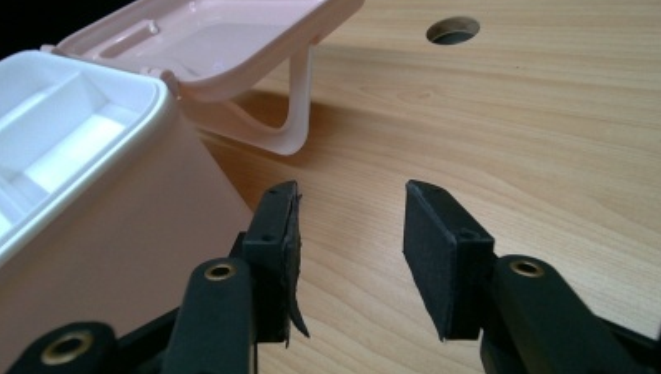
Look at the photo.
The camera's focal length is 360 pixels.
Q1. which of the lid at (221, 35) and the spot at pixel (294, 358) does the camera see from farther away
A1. the lid at (221, 35)

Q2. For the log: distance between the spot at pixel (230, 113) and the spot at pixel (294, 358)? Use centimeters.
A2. approximately 17.1 centimeters

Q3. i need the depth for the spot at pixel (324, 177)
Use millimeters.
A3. approximately 281 millimeters

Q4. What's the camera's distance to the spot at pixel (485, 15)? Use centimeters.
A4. approximately 35.3 centimeters

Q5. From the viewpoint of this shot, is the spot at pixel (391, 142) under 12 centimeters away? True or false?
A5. false

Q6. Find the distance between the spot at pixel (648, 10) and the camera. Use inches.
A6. approximately 11.5 inches

